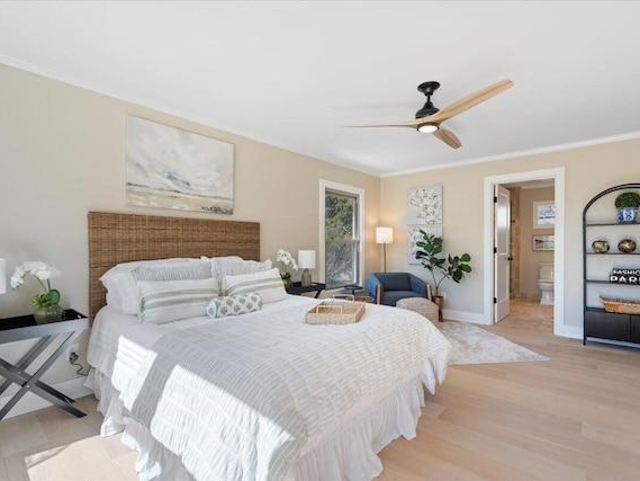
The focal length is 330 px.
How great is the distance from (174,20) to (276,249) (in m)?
2.63

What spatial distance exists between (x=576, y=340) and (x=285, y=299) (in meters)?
3.77

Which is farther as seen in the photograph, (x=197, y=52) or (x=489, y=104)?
(x=489, y=104)

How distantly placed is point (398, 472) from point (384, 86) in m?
2.66

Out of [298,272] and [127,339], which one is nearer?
[127,339]

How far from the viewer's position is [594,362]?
3.26m

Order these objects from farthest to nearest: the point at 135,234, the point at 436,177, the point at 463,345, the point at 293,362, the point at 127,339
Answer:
the point at 436,177 → the point at 463,345 → the point at 135,234 → the point at 127,339 → the point at 293,362

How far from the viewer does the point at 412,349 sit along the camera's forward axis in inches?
88.1

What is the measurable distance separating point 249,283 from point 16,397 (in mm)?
1623

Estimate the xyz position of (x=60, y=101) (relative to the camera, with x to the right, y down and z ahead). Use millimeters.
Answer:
(-2004, -1072, 2624)

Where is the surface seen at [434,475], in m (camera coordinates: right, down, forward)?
(0.62, 1.26, 1.72)

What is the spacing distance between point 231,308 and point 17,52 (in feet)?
7.47

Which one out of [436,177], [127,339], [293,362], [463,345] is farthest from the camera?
[436,177]

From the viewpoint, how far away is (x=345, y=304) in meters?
2.54

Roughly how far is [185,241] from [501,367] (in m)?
3.37

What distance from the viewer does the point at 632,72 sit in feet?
7.69

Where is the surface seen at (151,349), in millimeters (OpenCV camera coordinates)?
(-945, 614, 1883)

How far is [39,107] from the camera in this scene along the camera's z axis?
254 cm

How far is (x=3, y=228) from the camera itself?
2.40 meters

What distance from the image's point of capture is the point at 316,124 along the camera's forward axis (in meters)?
3.51

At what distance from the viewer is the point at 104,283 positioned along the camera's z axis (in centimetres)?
266

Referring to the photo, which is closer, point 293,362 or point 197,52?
point 293,362

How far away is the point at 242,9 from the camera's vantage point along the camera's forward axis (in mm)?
1836
